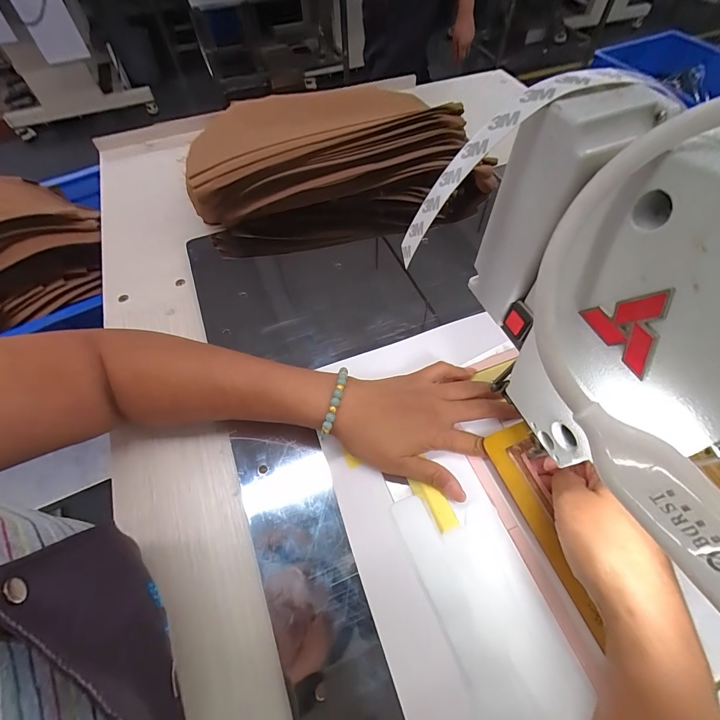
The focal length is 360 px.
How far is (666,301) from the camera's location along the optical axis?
0.434ft

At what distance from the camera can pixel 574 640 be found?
0.800 feet

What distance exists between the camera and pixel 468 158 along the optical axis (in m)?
0.172

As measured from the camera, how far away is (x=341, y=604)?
26.9cm

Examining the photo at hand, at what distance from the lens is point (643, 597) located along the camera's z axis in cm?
18.7

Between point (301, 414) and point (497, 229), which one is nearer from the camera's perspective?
point (497, 229)

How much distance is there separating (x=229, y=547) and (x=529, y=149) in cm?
34.8

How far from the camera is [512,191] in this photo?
0.195 meters

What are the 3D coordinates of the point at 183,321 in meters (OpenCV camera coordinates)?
(-0.210, -0.046, 0.428)

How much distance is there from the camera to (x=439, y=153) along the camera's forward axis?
0.473m

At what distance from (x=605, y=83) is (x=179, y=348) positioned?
334 millimetres

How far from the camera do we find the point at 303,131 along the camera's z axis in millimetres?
466

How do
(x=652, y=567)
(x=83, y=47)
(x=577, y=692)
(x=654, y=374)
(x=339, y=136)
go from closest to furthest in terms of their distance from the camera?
(x=654, y=374) → (x=652, y=567) → (x=577, y=692) → (x=339, y=136) → (x=83, y=47)

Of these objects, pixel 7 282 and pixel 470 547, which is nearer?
pixel 470 547

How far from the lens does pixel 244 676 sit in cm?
25.8

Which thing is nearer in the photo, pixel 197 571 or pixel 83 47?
pixel 197 571

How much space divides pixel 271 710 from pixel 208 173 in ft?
1.722

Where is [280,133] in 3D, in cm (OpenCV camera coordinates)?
(-10.4, -29.7, 47.2)

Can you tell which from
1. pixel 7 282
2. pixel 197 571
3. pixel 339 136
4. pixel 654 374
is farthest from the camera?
pixel 7 282

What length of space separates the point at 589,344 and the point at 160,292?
1.487 ft

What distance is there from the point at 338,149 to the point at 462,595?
486 mm

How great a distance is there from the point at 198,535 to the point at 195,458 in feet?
0.217

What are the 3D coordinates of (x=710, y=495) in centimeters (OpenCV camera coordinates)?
(12.4, 4.8, 12.7)
